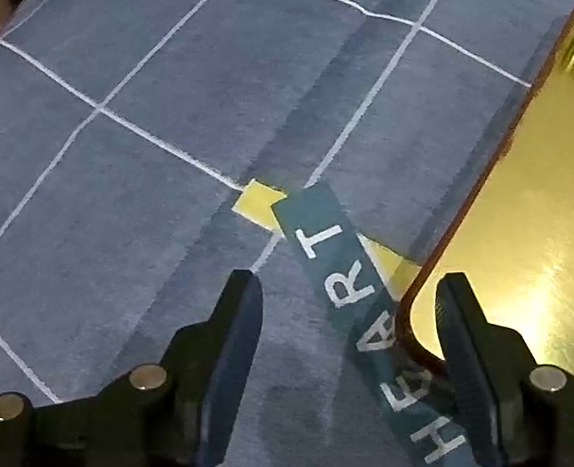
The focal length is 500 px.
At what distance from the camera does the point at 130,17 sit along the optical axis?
273mm

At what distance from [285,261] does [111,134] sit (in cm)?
11.4

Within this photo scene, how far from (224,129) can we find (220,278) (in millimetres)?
74

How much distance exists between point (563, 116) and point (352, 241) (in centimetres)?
12.8

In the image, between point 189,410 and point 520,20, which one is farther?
point 520,20

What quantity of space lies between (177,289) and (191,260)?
14mm

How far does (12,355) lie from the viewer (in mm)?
200

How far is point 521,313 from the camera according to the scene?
0.187 m

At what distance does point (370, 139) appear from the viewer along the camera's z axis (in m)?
0.221

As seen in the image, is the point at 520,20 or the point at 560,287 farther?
the point at 520,20

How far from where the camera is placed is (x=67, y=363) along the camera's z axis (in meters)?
0.197

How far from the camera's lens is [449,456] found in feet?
0.560

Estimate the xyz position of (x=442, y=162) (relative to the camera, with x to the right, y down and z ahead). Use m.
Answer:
(0.070, -0.031, 0.213)

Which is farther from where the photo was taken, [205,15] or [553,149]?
[205,15]

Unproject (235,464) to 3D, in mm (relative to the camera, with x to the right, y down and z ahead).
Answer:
(-22, 90, 176)

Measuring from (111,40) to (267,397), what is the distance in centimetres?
21.6

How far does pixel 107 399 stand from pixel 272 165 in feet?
0.530

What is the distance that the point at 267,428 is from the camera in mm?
181

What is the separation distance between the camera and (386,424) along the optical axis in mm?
178

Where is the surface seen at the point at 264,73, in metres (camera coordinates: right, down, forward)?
(-0.012, -0.081, 0.244)

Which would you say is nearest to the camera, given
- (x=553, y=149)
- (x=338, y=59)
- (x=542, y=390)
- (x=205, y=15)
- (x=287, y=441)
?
(x=542, y=390)

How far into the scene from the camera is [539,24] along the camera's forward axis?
0.240m

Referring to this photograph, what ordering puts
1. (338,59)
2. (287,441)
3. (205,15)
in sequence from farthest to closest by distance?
(205,15)
(338,59)
(287,441)
